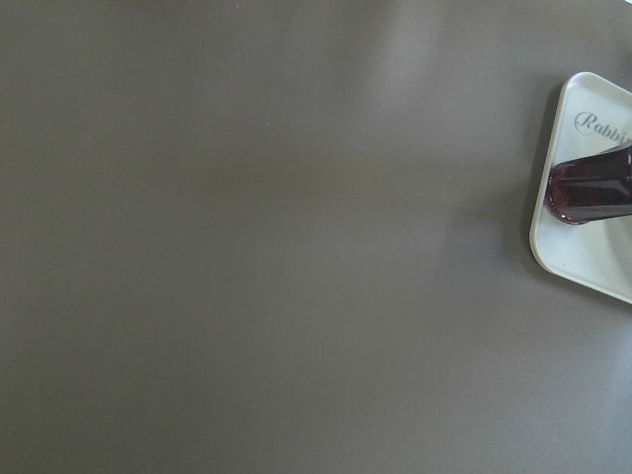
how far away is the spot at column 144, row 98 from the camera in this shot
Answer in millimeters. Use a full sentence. The depth of the spot at column 144, row 98 is 372 mm.
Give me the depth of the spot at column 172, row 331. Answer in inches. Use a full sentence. The distance between the lens and the spot at column 172, row 331 is 14.0 in.
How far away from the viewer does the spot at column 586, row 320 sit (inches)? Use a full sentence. In this image, the depth of the spot at column 586, row 320 is roughly 18.0 in.
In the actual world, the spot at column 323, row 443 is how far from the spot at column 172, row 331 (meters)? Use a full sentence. Measured in 3D, the distance from the spot at column 323, row 443 to the spot at column 172, row 331 is 0.153 m.
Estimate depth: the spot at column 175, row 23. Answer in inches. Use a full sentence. The z-distance from the camera to the spot at column 175, row 23 is 15.2 in.
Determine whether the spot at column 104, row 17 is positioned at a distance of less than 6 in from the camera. Nope
